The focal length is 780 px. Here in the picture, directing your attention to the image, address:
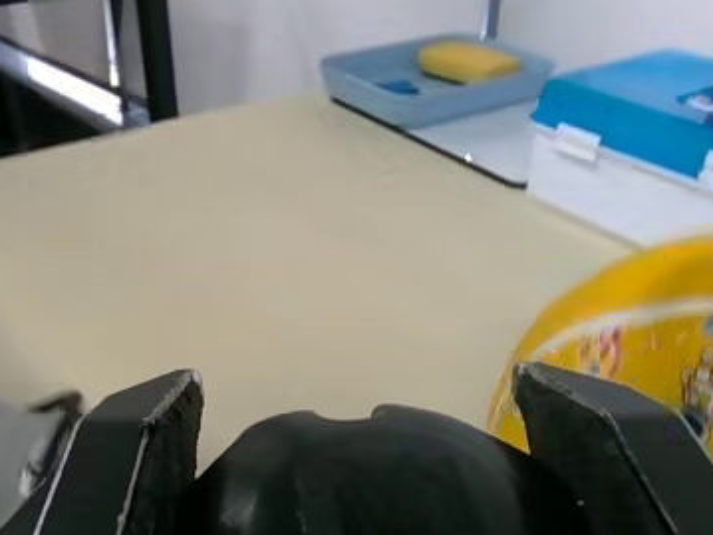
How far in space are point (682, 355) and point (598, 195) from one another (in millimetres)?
385

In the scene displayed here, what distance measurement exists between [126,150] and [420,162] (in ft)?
0.965

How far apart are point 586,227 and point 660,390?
15.49 inches

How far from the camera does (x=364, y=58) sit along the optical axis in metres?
0.938

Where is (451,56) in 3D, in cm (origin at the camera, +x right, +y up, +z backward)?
(10.8, 24.3, -94.4)

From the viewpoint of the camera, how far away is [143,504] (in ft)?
0.221

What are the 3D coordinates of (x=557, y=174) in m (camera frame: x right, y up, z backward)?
(0.164, 0.076, -0.669)

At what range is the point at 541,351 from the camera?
295mm

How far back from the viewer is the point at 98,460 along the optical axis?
6.9 cm

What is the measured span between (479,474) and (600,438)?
0.012m

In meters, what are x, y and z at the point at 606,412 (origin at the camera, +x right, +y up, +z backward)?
(0.024, -0.014, -0.077)

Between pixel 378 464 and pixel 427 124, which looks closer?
pixel 378 464

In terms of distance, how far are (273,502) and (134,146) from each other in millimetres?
766

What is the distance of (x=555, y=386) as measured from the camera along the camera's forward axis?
88 mm

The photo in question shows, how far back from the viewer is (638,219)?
621mm

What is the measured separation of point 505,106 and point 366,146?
0.621 ft

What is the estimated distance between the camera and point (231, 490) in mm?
76

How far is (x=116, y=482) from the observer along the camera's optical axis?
2.60 inches

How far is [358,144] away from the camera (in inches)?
31.69
